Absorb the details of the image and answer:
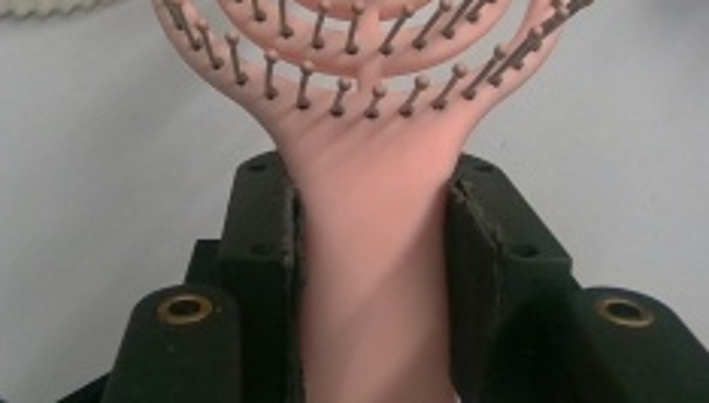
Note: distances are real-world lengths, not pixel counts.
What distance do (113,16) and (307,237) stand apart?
168mm

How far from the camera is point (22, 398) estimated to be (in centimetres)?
15.6

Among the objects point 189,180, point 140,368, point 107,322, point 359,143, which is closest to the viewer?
point 140,368

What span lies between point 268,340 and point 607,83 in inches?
8.20

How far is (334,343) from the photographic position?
0.293ft

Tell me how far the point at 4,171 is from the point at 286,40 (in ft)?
0.452

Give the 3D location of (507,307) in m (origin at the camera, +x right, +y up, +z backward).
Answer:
(0.017, -0.012, -0.078)

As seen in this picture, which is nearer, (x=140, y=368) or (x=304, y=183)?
(x=140, y=368)

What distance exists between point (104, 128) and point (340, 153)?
0.443 feet

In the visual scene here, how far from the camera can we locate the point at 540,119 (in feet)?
0.767

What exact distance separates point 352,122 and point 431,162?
1.3 cm

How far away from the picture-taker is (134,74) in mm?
212

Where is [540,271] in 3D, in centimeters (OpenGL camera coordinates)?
(2.1, -0.8, -7.7)

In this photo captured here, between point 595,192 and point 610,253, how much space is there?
0.022 metres

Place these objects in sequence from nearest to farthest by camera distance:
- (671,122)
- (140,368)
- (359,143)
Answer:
(140,368), (359,143), (671,122)

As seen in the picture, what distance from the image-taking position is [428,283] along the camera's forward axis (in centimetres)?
9.2

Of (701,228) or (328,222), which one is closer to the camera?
(328,222)

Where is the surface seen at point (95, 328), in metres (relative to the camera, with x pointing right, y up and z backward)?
(-0.067, -0.033, -0.168)

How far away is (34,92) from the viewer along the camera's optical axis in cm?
20.1

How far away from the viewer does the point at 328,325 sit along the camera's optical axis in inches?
3.52

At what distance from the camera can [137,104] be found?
20.5 cm

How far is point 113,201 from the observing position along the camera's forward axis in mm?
187

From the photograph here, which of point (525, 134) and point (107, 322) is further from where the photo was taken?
point (525, 134)
